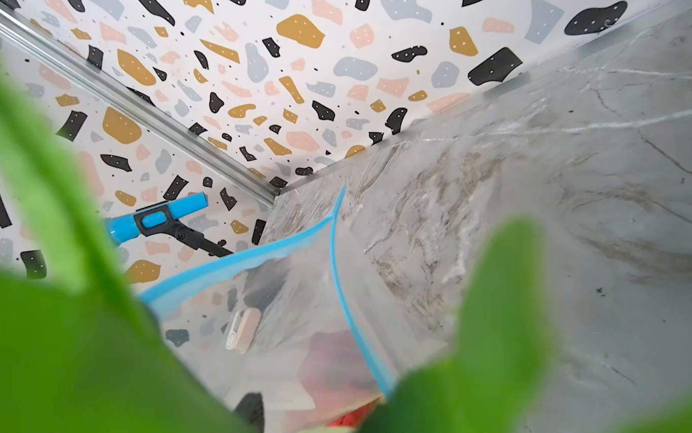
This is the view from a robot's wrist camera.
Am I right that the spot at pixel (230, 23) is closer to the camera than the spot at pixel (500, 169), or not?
no
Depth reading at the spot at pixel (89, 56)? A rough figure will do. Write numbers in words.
fifty-eight centimetres
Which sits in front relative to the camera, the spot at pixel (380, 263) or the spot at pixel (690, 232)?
the spot at pixel (690, 232)
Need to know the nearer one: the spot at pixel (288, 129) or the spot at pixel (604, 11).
the spot at pixel (604, 11)
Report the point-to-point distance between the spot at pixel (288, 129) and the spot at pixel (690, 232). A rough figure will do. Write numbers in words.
fifty-three centimetres
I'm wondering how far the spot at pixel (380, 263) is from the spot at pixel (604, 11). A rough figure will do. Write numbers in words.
thirty-two centimetres
